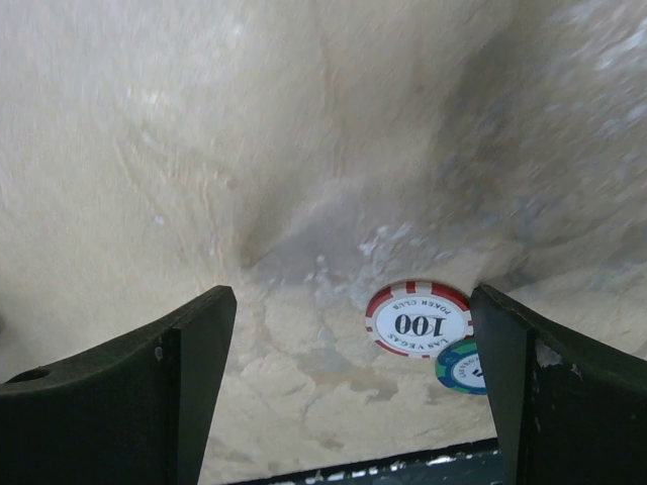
1. Quick one: depth of the spot at pixel (534, 293)? Reply in plain English.
Around 14.2 cm.
2. Is the spot at pixel (353, 313) or is the spot at pixel (542, 181) the farther one from the camera? Reply in plain English.
The spot at pixel (353, 313) is further.
3. How much distance lies between the spot at pixel (438, 217) and the spot at pixel (40, 292), point to point? Reply in plain English.
My estimate is 16.7 cm.
4. How far back from the lens is the spot at pixel (303, 156)? Reply in plain English.
Maybe 12.5 cm.
